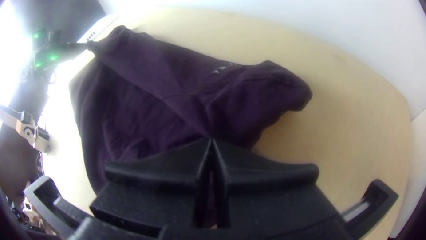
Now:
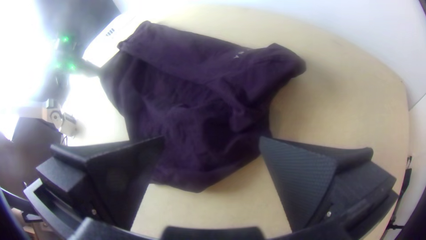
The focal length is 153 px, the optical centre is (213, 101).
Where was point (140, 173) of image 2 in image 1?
on the gripper
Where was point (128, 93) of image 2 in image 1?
[90, 116]
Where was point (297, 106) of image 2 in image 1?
[289, 147]
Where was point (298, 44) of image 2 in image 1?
[294, 59]
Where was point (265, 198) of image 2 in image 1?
out of view
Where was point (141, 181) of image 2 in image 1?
on the gripper
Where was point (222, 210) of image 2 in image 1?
out of view
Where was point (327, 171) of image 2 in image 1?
on the gripper
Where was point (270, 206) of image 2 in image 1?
out of view
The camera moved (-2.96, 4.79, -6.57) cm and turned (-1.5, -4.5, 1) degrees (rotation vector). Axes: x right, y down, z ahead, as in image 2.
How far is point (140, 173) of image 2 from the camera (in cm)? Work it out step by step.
Same point in image 1: it moves with the camera, so can't triangulate
Depth by eye ≈ 7.1 cm
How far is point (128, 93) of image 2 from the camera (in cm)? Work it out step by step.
Same point in image 1: (90, 116)
Lens distortion: too large to triangulate
Depth by eye ≈ 31.6 cm
